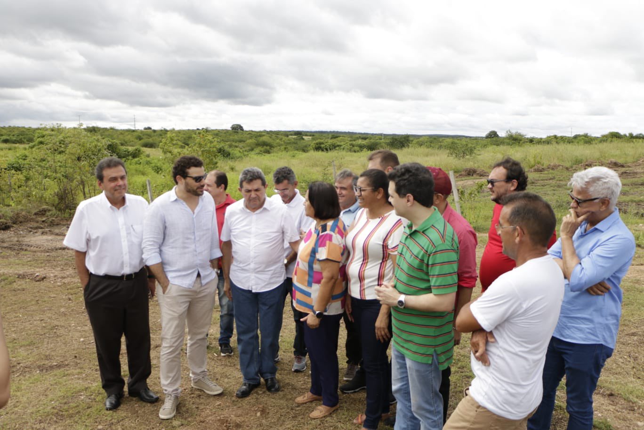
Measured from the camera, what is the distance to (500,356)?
80.2 inches

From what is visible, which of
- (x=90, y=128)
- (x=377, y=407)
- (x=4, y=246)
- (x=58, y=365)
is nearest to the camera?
(x=377, y=407)

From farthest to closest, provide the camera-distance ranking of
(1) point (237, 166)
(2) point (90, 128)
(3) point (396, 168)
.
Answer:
(2) point (90, 128), (1) point (237, 166), (3) point (396, 168)

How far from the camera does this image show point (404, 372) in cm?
278

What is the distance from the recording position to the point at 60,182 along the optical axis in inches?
513

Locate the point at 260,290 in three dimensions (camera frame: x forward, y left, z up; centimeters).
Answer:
(374, 49, -60)

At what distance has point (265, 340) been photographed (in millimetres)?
3895

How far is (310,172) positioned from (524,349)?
63.9ft

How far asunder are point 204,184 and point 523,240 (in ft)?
7.97

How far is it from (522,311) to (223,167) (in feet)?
72.6

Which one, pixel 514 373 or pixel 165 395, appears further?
pixel 165 395

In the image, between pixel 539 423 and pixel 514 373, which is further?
pixel 539 423

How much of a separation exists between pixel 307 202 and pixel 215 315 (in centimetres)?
317

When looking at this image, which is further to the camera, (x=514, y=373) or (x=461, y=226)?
(x=461, y=226)

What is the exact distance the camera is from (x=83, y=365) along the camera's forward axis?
449 centimetres

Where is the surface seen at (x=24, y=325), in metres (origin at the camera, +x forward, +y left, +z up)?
(5.50, 3.49, -1.29)

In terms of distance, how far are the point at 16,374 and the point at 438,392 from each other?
12.6 feet

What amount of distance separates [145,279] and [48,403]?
124cm

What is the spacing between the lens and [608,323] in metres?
2.59

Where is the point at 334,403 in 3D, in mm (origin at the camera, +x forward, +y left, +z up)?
(3578, -95, -1441)

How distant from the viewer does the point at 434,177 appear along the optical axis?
3.08m

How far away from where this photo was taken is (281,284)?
12.7 ft

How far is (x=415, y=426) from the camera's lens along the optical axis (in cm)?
287
